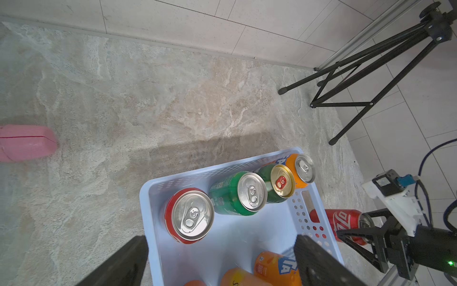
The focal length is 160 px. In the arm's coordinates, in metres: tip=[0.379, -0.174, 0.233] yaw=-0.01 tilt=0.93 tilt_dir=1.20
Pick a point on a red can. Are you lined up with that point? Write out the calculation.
Red can: at (189, 215)
Going straight down, the gripper lands at: (183, 230)
Gap right in the image ≈ 0.006 m
Gap up in the image ≈ 0.015 m
Image right, in the arm's axes = (cos(yaw), sin(yaw)) = (cos(-0.01), sin(-0.01)) = (1.000, -0.010)
Image up, in the arm's axes = (-sin(yaw), cos(yaw)) = (0.010, 1.000)
Move = gap right × image right + gap up × image up = 0.006 × (1.000, -0.010) + 0.015 × (0.010, 1.000) = (0.006, 0.015) m
New position = tip + move = (0.379, -0.174) + (0.006, 0.015) = (0.385, -0.159) m
Length of the move = √(0.006² + 0.015²) = 0.016 m
Lined up (within 0.02 m)? 0.016 < 0.02, so yes
